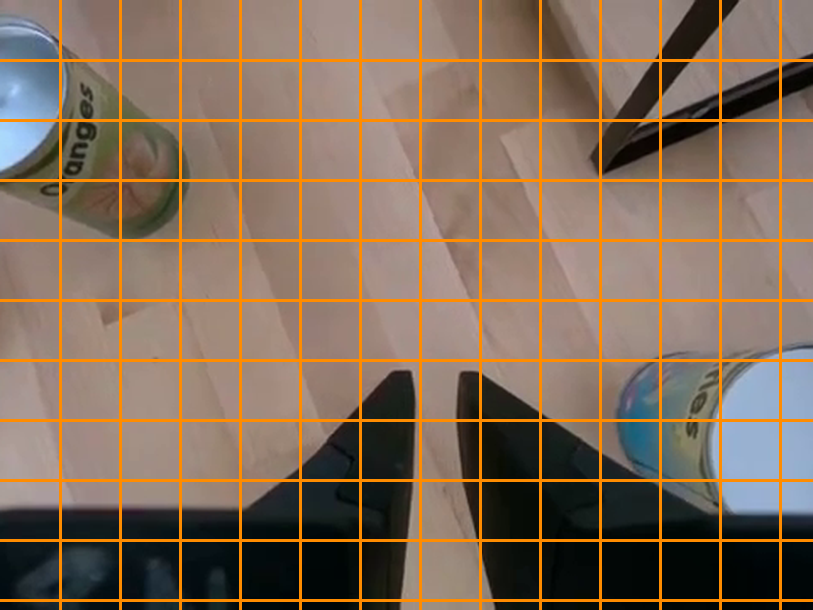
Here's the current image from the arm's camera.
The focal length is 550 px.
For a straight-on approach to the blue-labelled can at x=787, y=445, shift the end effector 11cm to the right and 4cm down.
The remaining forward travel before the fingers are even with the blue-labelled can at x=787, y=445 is 4cm.
